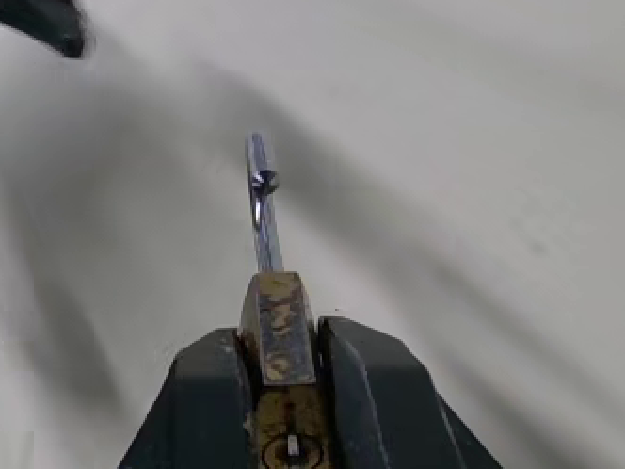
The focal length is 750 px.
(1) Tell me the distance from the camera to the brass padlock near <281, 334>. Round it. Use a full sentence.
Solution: Along the camera's viewing axis, the brass padlock near <281, 334> is 9 cm out.
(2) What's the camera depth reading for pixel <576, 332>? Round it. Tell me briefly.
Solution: The distance between the lens and pixel <576, 332> is 13 cm.
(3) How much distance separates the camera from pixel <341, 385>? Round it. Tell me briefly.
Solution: Looking through the camera, pixel <341, 385> is about 8 cm away.
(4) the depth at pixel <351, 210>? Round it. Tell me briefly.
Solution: The scene depth at pixel <351, 210> is 17 cm.
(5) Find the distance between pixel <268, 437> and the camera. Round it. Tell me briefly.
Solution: The scene depth at pixel <268, 437> is 9 cm.
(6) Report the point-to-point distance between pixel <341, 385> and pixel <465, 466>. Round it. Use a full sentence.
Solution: Taking depth into account, pixel <341, 385> and pixel <465, 466> are 2 cm apart.
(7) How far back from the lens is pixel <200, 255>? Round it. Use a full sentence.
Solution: From where the picture was taken, pixel <200, 255> is about 19 cm away.
